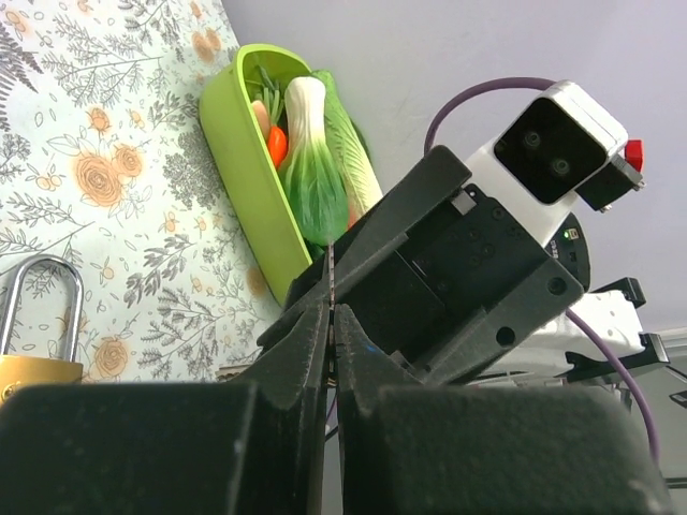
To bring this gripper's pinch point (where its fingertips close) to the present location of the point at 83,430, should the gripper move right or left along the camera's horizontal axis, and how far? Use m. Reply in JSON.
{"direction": "left", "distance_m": 0.018}

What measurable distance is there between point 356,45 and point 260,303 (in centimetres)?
41.0

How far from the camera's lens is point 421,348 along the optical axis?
0.202 m

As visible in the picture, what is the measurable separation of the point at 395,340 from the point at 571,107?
0.426 ft

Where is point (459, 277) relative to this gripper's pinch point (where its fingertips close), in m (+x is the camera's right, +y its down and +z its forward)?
(0.061, -0.010, 0.051)

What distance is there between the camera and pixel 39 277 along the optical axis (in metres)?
0.274

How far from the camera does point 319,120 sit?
53.9cm

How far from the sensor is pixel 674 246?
0.659m

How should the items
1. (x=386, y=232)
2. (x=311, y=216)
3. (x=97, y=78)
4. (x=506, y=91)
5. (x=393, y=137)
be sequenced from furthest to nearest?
1. (x=393, y=137)
2. (x=506, y=91)
3. (x=311, y=216)
4. (x=97, y=78)
5. (x=386, y=232)

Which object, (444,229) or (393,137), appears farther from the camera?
(393,137)

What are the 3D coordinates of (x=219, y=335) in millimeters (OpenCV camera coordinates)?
(-117, 75, 427)

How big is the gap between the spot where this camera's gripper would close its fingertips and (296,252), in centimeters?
33.0

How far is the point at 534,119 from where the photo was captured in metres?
0.190

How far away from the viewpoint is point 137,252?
35.5 cm

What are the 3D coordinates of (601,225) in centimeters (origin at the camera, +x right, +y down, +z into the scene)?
(42.9, -5.7, 67.1)

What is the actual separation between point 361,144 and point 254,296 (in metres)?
0.324

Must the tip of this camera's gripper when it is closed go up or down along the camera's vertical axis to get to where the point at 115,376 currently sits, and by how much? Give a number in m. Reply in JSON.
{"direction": "down", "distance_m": 0.066}

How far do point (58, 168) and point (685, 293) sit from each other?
881 mm

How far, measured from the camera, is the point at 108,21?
1.269ft

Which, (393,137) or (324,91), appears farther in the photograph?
(393,137)

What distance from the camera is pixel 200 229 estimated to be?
438 mm

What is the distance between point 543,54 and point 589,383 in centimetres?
43.9

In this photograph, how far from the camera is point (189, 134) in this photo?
45.9cm

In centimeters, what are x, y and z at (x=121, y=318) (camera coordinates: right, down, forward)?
(-16.6, 4.4, 32.5)

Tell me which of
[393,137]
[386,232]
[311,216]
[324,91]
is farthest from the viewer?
[393,137]

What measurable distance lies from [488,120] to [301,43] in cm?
30.9

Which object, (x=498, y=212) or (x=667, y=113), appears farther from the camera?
(x=667, y=113)
